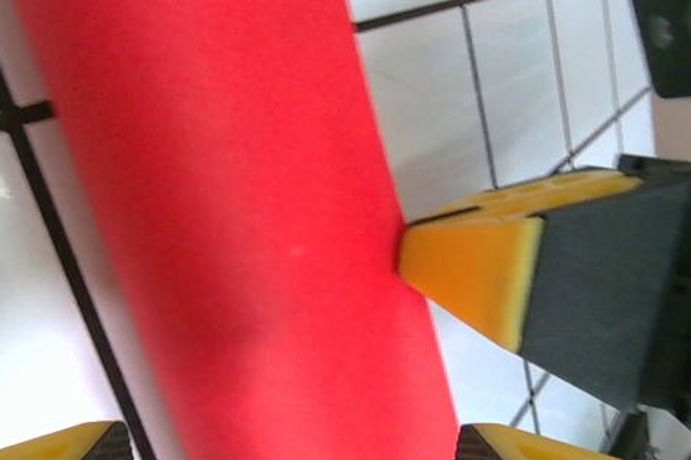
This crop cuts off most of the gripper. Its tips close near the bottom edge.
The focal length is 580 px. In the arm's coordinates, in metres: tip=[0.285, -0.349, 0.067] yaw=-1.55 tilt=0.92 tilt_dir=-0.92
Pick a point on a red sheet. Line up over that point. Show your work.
Red sheet: at (181, 5)
Where the gripper would land: (110, 390)
Error right in the picture ≈ -0.004 m
Error up in the picture ≈ 0.079 m
Picture right, in the arm's axes = (cos(yaw), sin(yaw)) = (cos(-1.55), sin(-1.55)) = (0.021, -1.000)
Picture up, in the arm's axes = (-sin(yaw), cos(yaw)) = (1.000, 0.021)
Move = error right × picture right + error up × picture up = -0.004 × (0.021, -1.000) + 0.079 × (1.000, 0.021) = (0.079, 0.006) m
Goal = tip + move = (0.285, -0.349) + (0.079, 0.006) = (0.364, -0.343) m
Distance to move = √(0.079² + 0.006²) = 0.079 m
Already lined up (within 0.02 m)? 0.079 ≥ 0.02, so no
